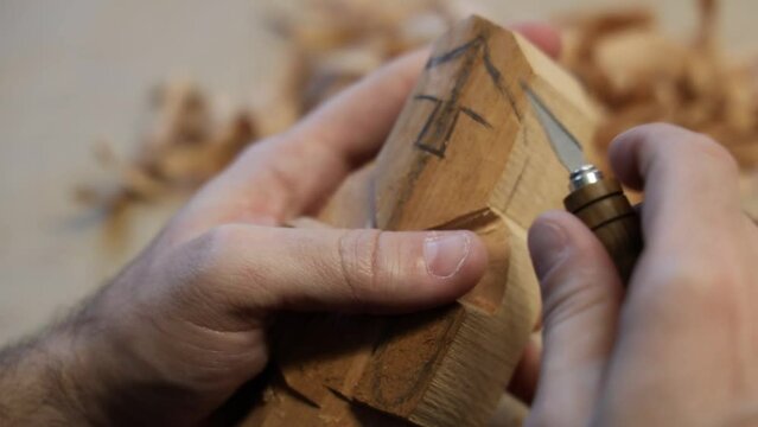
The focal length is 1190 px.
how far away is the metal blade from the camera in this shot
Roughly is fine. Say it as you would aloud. Thirteen inches
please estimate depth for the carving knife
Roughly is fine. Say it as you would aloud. Eleven inches
